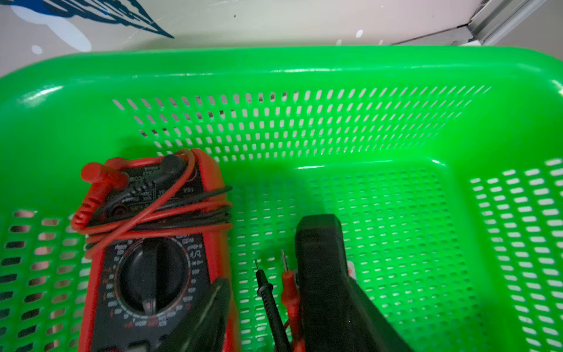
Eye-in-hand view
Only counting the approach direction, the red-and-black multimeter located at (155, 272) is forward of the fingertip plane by 0.4 inches.
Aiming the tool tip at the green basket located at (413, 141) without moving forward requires 4.8 inches to the right and 1.2 inches up.
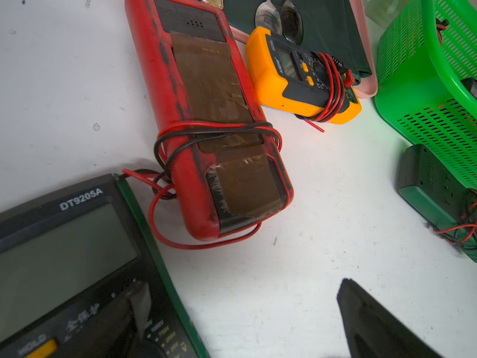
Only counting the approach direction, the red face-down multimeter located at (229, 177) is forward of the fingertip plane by 2.2 inches.
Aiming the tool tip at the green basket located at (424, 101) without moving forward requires 9.1 inches to the right and 2.0 inches up.
